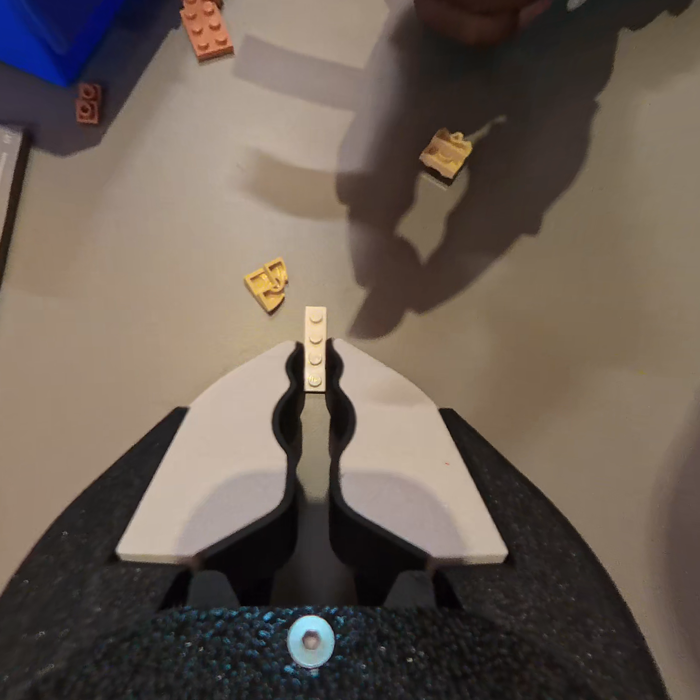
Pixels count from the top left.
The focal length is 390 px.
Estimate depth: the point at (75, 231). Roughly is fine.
From the viewpoint of this photo, the point at (75, 231) is 6 in away.
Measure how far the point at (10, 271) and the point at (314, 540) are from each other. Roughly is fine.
Measured in 3D, the distance from the point at (10, 271) to the point at (314, 540) is 6 in.
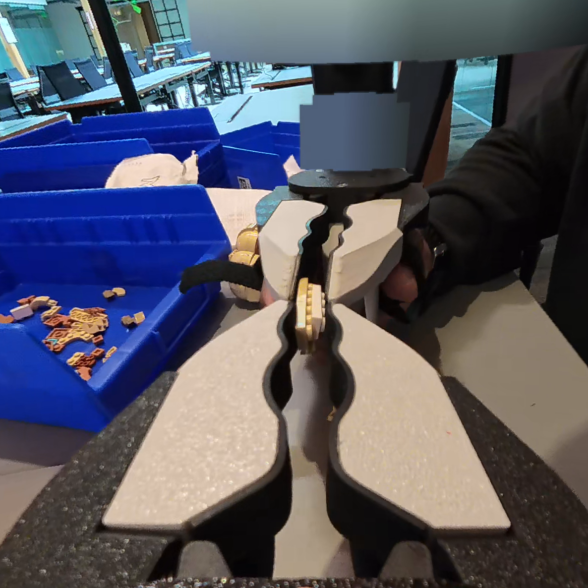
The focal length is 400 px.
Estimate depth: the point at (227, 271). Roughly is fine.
From the viewpoint of this photo, the point at (227, 271) is 9 in away.
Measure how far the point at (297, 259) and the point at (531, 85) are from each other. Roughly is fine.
Measured in 3D, the distance from the point at (297, 259) to the point at (531, 85) is 32 in.
